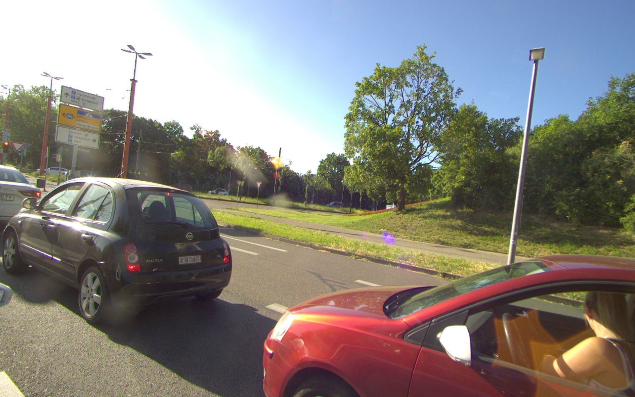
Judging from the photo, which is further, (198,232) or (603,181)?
(603,181)

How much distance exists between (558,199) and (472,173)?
5954 mm

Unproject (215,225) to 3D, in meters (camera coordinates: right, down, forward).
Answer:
(-1.40, 0.23, 4.39)

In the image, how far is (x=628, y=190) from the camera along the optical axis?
15998 millimetres

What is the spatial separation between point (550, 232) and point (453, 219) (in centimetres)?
495

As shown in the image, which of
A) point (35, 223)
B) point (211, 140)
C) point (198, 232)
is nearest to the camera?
point (198, 232)

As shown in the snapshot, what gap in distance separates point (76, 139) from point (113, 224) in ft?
69.5

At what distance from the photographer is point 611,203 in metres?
15.8

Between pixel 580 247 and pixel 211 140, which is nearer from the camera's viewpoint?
pixel 580 247

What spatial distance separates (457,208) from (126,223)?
71.2 feet

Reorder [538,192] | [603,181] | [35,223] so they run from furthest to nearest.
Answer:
[538,192] > [603,181] > [35,223]

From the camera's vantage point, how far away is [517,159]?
19798 mm

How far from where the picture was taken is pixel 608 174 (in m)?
16.5

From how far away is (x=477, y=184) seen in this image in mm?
20124

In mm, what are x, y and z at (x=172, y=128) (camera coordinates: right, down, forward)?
(-32625, -16945, 72729)

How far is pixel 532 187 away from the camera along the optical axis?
18787 millimetres

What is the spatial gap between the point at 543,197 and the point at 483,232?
4.00 metres

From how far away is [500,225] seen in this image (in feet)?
59.3

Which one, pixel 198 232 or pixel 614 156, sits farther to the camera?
pixel 614 156

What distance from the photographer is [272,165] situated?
7765 cm

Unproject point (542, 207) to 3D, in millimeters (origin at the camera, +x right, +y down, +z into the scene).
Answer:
(12305, 1, 17970)

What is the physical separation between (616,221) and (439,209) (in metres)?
9.21

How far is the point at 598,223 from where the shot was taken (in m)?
16.4
